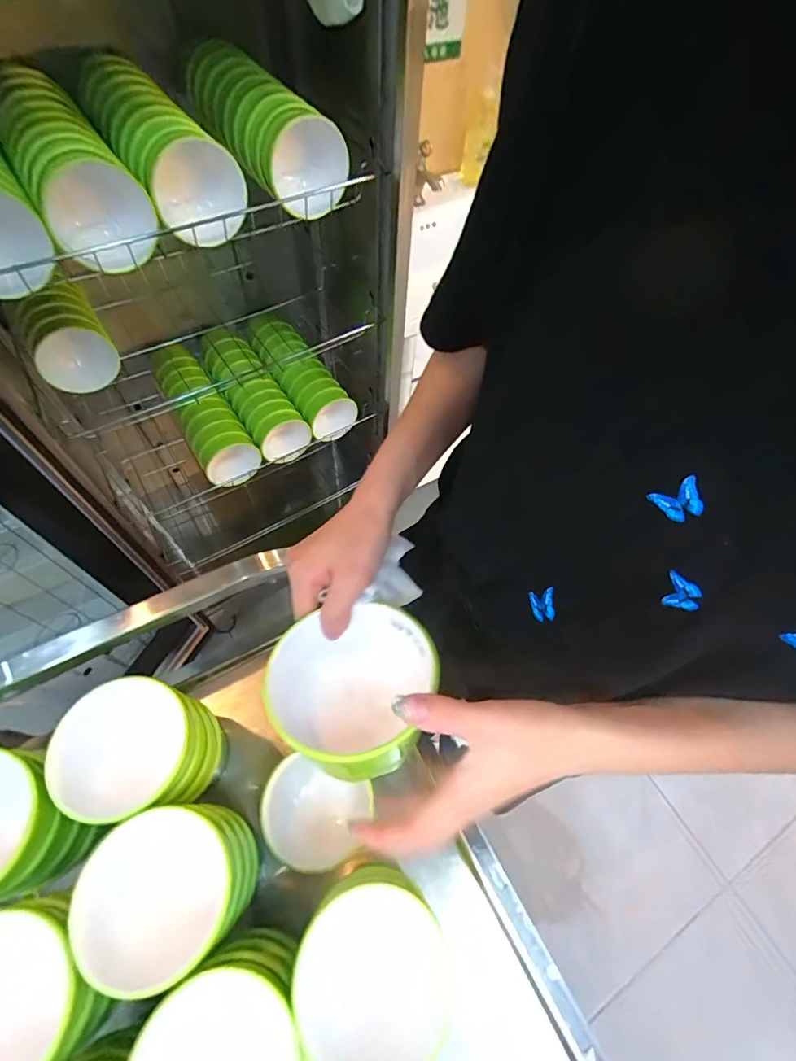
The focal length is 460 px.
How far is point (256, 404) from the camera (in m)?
0.93
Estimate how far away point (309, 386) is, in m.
0.95
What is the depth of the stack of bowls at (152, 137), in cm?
60.6
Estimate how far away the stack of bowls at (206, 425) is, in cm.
96.0
